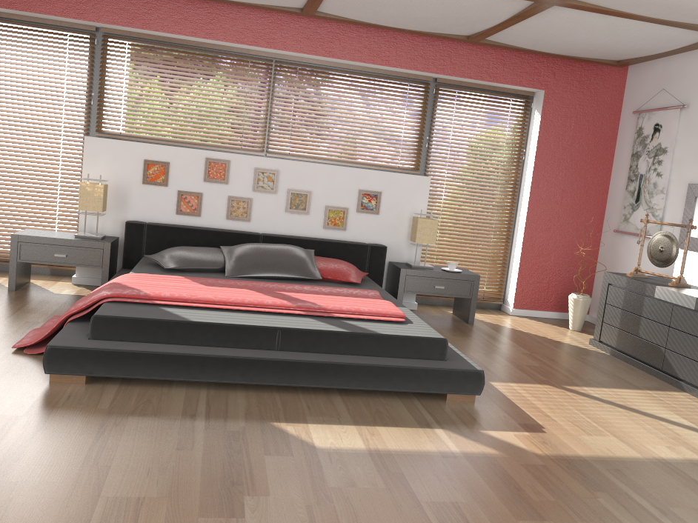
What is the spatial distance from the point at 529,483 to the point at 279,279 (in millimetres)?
2671

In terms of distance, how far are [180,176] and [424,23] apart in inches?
90.1

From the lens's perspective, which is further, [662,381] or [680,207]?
[680,207]

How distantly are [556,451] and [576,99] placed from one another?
13.3 ft

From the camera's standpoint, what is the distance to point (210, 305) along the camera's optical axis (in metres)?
3.62

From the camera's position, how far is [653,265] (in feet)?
18.1

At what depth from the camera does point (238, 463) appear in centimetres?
249

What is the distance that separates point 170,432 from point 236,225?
9.96 feet

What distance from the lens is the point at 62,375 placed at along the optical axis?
10.2 feet

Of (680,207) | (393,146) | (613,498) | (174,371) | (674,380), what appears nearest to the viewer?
(613,498)

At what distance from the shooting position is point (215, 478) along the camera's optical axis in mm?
2352

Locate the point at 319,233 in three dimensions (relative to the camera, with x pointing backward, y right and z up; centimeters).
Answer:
(-569, -25, 24)

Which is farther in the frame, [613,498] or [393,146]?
[393,146]

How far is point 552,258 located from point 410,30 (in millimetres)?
2509

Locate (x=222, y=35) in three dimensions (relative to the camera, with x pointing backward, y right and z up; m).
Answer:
(-5.40, -1.04, 1.86)

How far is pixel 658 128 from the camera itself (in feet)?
18.3

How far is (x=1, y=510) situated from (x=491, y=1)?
3929 millimetres

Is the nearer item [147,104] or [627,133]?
[147,104]

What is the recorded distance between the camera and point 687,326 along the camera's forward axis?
428 cm

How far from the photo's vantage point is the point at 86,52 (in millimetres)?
5381

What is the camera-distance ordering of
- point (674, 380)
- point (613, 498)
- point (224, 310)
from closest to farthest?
point (613, 498)
point (224, 310)
point (674, 380)

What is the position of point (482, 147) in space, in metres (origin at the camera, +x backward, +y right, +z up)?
(-6.13, 1.24, 1.07)

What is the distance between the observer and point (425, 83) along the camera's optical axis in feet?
19.6
